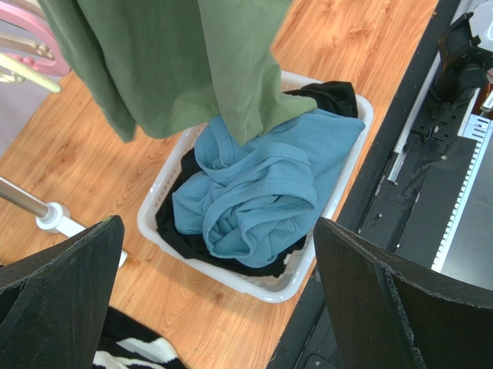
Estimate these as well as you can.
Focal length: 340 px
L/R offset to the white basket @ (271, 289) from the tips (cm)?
Just about 7.0 centimeters to the right.
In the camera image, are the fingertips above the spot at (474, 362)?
Yes.
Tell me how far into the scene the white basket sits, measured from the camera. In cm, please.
I'd estimate 46.2 centimeters.
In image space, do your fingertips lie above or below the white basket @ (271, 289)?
In the picture, the fingertips are above the white basket @ (271, 289).
